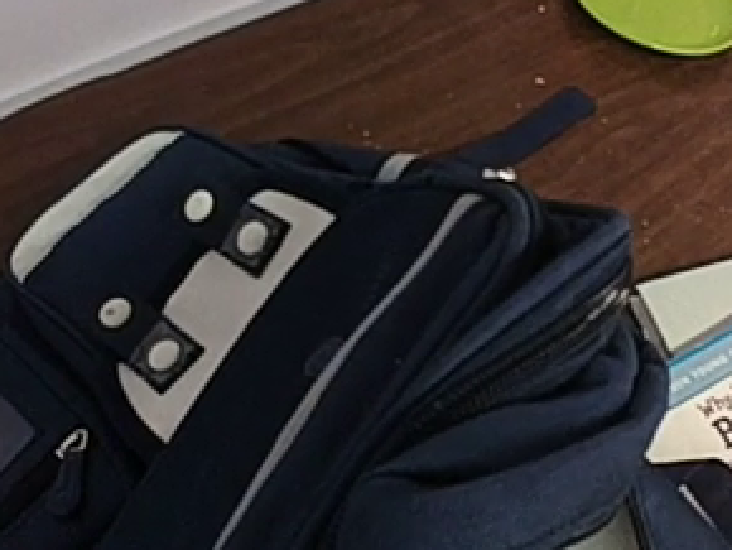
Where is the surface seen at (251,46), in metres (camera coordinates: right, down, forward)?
(-0.083, -0.164, 0.591)

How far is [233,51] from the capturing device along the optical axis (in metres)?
0.586

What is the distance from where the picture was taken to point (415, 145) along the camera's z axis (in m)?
0.544

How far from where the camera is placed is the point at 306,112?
0.555 meters

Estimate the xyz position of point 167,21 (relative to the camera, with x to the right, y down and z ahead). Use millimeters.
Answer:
(-147, -187, 597)

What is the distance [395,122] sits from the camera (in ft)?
1.817

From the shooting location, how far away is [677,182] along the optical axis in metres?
0.538

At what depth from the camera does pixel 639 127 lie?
1.849 feet

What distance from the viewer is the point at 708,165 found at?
0.548m

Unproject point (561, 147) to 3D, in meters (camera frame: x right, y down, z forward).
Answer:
(0.130, -0.084, 0.548)

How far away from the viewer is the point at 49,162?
51.8cm

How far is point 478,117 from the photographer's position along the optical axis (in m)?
0.561
